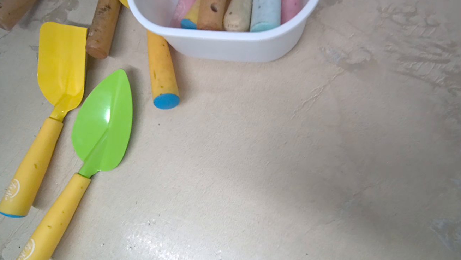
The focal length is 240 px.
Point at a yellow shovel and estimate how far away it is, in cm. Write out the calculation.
Position in the image: (60, 39)
Edges: (25, 215), (70, 26)
Span in pixels = sqrt((70 - 25)**2 + (215 - 26)**2) = 194 px
Actual span ~ 19.9 cm
Distance from the camera = focal length * actual span / span in pixels = 240 * 19.9 / 194 = 24.6 cm
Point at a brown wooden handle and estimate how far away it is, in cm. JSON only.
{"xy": [103, 27], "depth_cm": 25.5}
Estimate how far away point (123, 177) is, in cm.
26.0
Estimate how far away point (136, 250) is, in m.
0.246
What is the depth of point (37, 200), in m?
0.276
